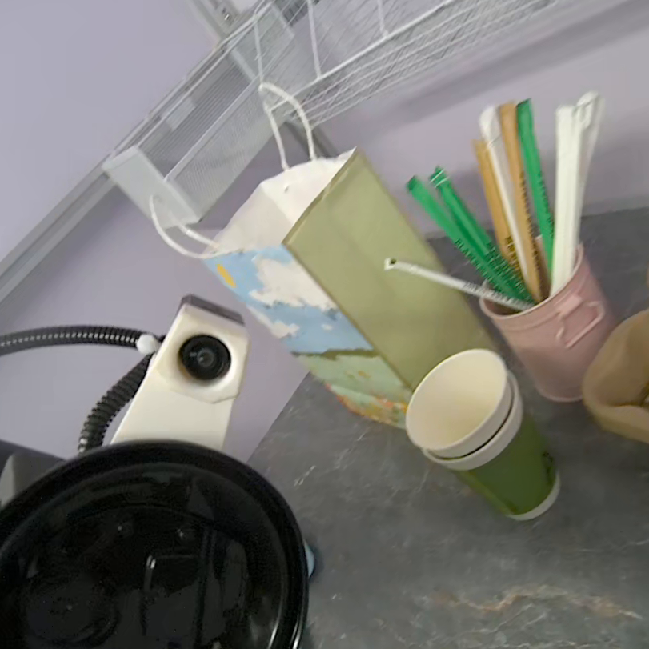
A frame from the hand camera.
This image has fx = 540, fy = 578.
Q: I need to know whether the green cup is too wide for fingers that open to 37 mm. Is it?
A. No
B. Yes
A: B
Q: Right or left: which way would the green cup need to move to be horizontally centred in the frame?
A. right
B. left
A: B
